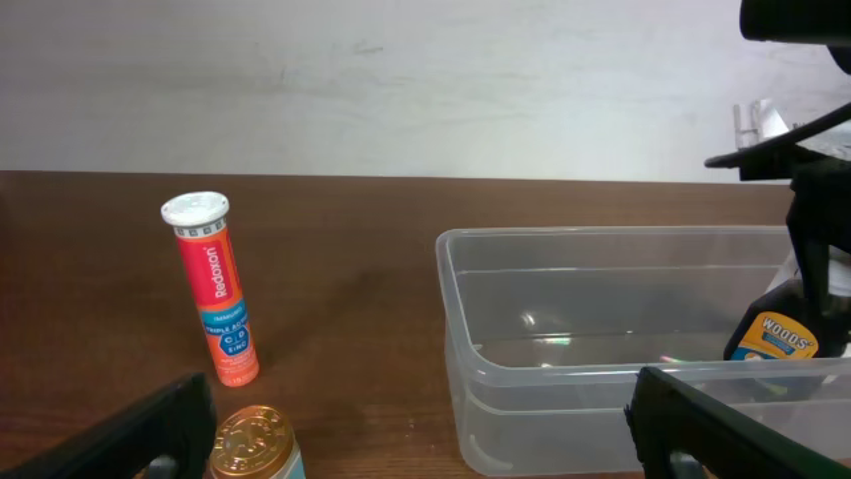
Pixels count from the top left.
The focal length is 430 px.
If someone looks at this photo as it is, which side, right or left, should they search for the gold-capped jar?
left
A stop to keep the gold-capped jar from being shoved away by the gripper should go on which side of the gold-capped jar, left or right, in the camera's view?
left
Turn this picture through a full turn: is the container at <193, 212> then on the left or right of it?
left
